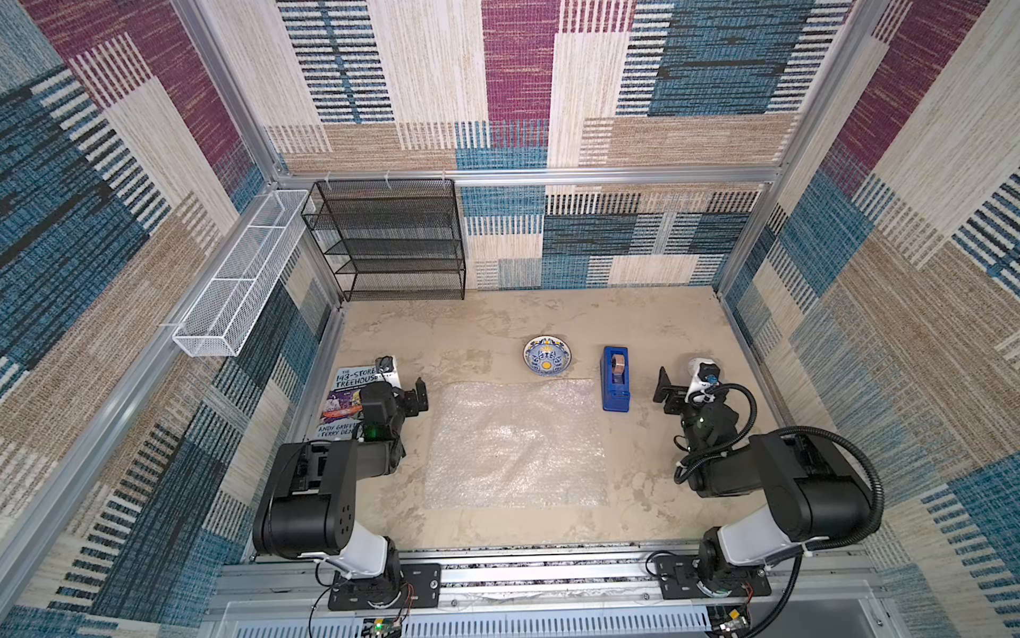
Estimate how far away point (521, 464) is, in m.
0.885
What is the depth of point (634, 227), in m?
1.110
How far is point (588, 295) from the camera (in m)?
1.242
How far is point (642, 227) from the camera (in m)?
1.117
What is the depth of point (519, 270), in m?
1.221
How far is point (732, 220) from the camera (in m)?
1.091
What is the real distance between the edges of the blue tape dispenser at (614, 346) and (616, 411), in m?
0.160
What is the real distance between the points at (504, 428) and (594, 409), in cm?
21.8
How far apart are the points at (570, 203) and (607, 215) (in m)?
0.109
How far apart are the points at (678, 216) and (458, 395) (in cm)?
74.9
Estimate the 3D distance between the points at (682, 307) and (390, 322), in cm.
86.0
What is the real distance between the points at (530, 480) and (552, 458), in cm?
7.0
